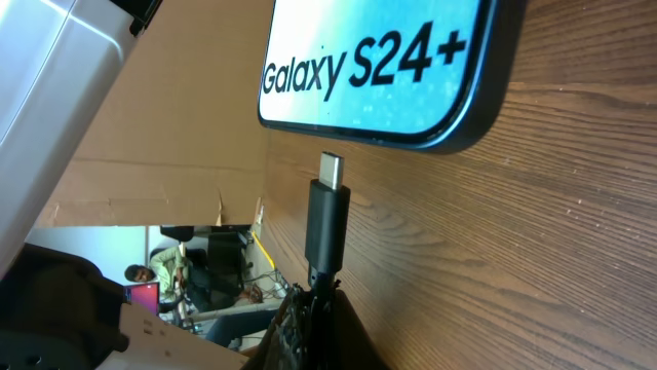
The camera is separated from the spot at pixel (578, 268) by 0.245 meters.
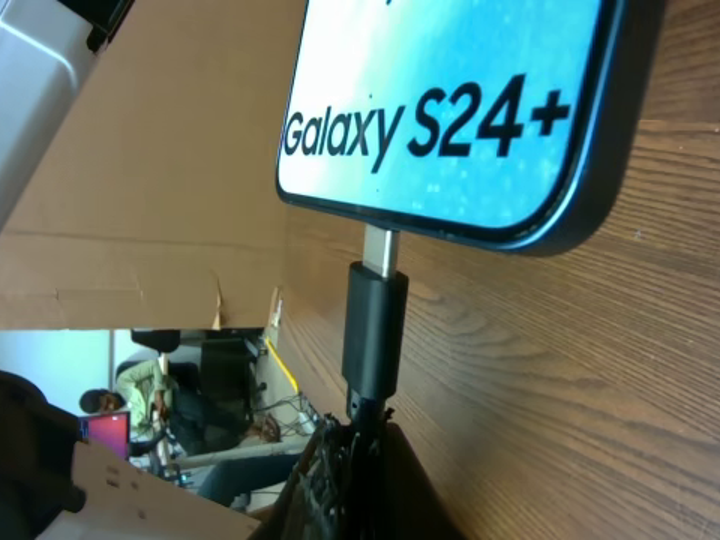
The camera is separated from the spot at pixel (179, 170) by 0.777 meters.
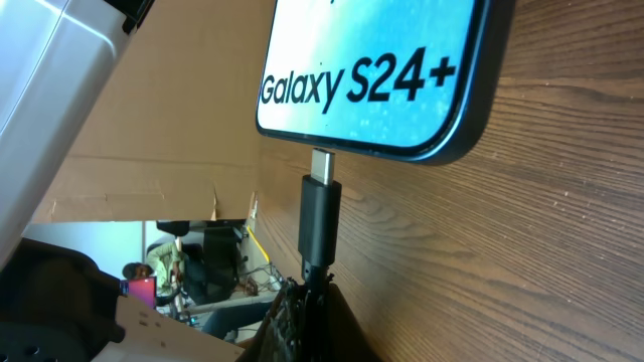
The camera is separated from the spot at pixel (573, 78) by 0.245 meters.
